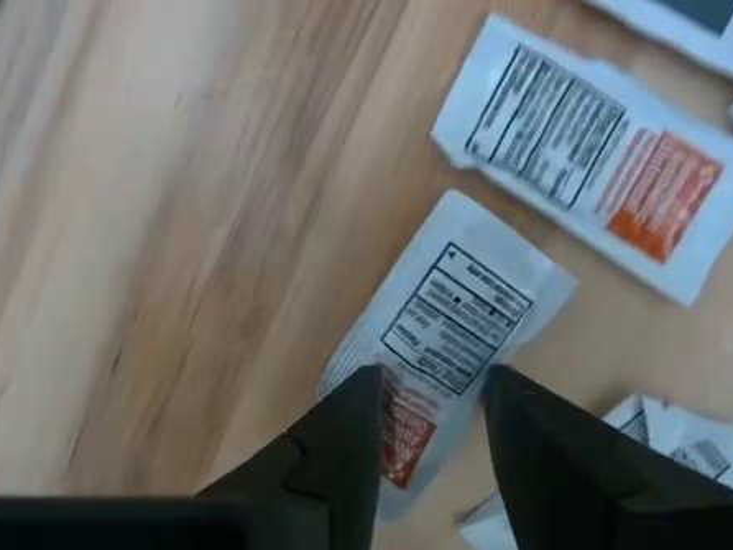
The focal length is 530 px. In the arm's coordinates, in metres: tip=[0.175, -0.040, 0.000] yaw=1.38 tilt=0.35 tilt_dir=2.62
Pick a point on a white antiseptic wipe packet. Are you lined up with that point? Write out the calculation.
White antiseptic wipe packet: at (631, 173)
Where the gripper would land: (437, 393)
Error right in the picture: about 0.031 m
Error up in the picture: about 0.042 m
Picture right, in the arm's axes = (cos(yaw), sin(yaw)) = (cos(1.38), sin(1.38)) = (0.190, 0.982)
Picture up, in the arm's axes = (-sin(yaw), cos(yaw)) = (-0.982, 0.190)
Move = error right * picture right + error up * picture up = 0.031 * (0.190, 0.982) + 0.042 * (-0.982, 0.190) = (-0.035, 0.038) m
Target = tip + move = (0.175, -0.040) + (-0.035, 0.038) = (0.140, -0.002) m
Distance to move = sqrt((-0.035)^2 + 0.038^2) = 0.052 m
Lined up (within 0.02 m)? 0.052 >= 0.02, so no
